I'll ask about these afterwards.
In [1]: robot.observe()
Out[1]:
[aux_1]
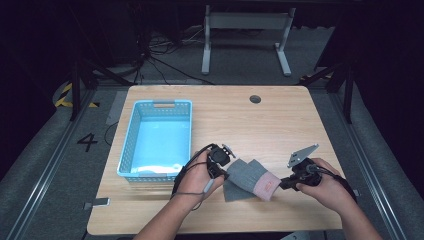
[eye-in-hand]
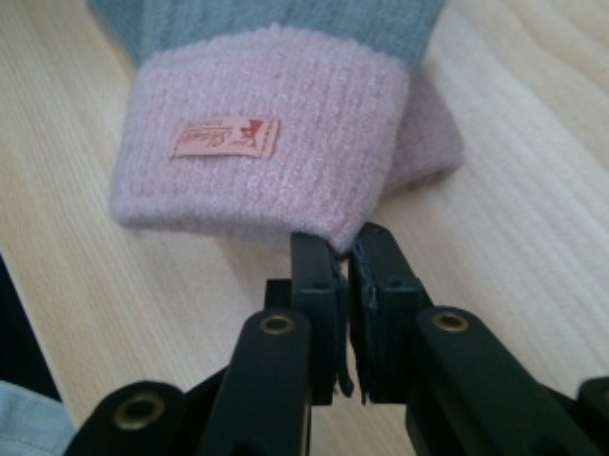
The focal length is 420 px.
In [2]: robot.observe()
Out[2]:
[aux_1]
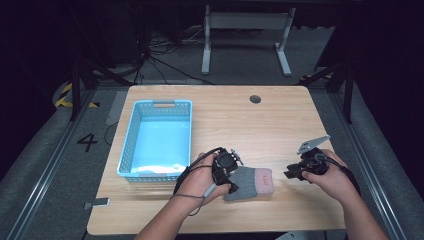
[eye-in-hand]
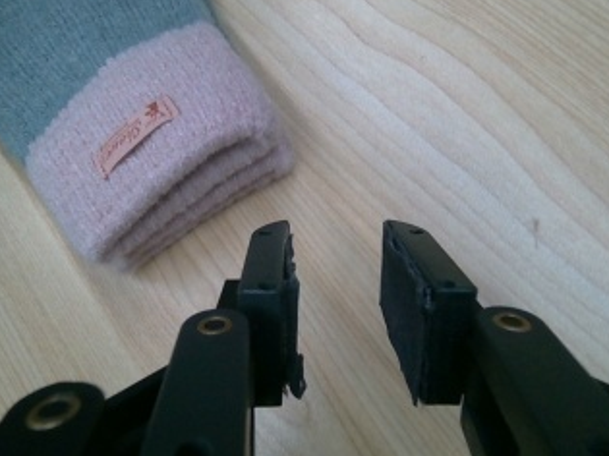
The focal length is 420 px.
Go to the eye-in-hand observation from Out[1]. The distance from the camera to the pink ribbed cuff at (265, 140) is 4.7 inches.
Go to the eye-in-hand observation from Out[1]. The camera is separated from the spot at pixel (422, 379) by 2.8 inches.
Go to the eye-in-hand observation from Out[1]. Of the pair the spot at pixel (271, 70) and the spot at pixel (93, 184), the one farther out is the spot at pixel (93, 184).
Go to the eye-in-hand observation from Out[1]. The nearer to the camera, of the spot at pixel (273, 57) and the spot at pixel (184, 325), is the spot at pixel (273, 57).
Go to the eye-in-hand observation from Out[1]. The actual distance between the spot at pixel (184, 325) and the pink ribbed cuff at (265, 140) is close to 3.2 inches.
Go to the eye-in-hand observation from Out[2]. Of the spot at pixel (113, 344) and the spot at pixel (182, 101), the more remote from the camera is the spot at pixel (113, 344).
